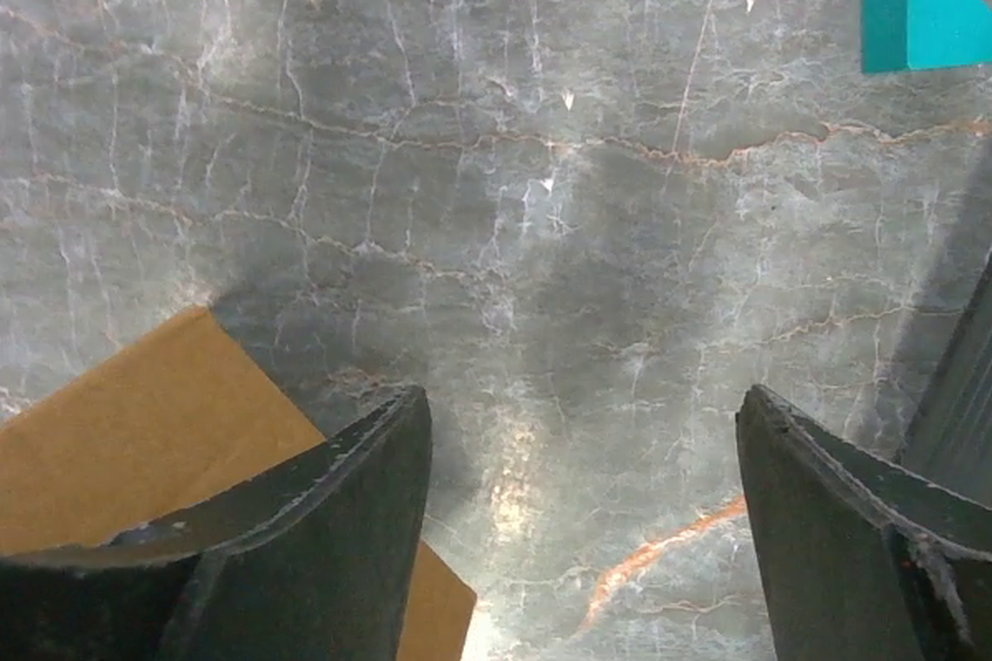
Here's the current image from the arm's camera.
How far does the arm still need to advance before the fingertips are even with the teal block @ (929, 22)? 3.6 inches
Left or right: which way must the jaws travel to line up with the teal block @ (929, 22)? Right
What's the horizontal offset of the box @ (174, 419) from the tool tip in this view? Left by 3.7 inches
